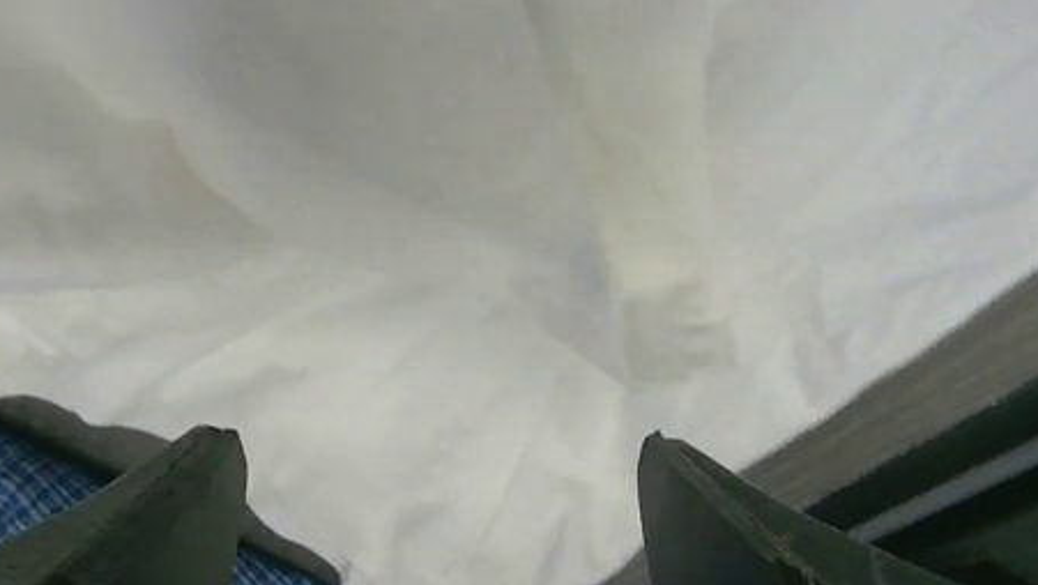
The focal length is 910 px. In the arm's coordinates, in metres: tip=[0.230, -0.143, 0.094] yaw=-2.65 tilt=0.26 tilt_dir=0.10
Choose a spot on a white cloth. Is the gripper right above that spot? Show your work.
White cloth: pixel (440, 134)
Where the gripper would land: (522, 189)
Error right in the picture ≈ -0.019 m
Error up in the picture ≈ 0.010 m
Picture right, in the arm's axes = (cos(yaw), sin(yaw)) = (cos(-2.65), sin(-2.65)) = (-0.882, -0.472)
Picture up, in the arm's axes = (-sin(yaw), cos(yaw)) = (0.472, -0.882)
Move = error right · picture right + error up · picture up = -0.019 · (-0.882, -0.472) + 0.010 · (0.472, -0.882) = (0.021, 0.000) m
Target = tip + move = (0.230, -0.143) + (0.021, 0.000) = (0.251, -0.143) m
Distance to move = √(0.021² + 0.000²) = 0.021 m
Lined up (within 0.02 m)? 0.021 ≥ 0.02, so no
